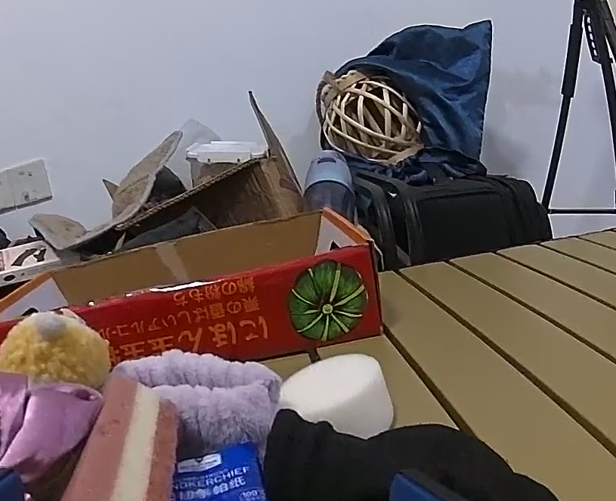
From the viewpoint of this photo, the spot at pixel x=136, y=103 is 110.9 centimeters away.
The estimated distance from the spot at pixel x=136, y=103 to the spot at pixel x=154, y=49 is 12.2 centimeters.
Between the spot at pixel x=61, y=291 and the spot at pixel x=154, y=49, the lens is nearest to the spot at pixel x=61, y=291.
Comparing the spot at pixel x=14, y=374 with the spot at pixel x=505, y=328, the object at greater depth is the spot at pixel x=505, y=328.
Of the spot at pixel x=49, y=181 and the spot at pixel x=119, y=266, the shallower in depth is the spot at pixel x=119, y=266.
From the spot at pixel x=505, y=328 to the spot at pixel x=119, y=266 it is 42.3 centimeters.
